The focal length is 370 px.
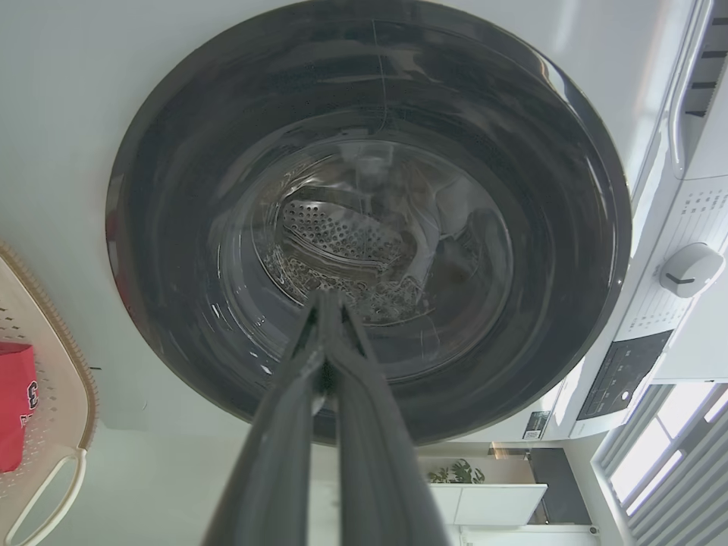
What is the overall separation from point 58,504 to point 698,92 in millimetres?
712

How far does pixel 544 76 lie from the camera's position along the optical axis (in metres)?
0.267

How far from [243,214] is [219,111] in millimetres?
102

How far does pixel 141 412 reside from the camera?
508 millimetres

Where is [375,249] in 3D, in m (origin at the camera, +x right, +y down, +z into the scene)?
(0.013, -0.026, 0.410)

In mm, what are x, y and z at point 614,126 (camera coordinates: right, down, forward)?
(198, -116, 312)

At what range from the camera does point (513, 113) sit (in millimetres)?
277

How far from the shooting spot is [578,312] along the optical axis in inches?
13.91

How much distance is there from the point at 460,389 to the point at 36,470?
19.75 inches

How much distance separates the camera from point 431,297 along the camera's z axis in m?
0.422

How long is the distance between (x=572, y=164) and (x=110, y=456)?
2.666 ft

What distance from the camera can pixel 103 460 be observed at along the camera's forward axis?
595mm

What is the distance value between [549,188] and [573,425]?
1.347ft

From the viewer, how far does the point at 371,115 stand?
11.50 inches

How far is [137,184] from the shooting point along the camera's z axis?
0.968ft

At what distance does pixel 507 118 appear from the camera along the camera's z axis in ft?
0.917

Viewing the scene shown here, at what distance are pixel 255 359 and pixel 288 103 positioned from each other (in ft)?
0.969

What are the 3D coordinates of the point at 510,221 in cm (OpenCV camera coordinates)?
(12.5, -4.4, 33.3)

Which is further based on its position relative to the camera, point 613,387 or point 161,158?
point 613,387

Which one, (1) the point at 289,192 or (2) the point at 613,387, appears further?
(2) the point at 613,387
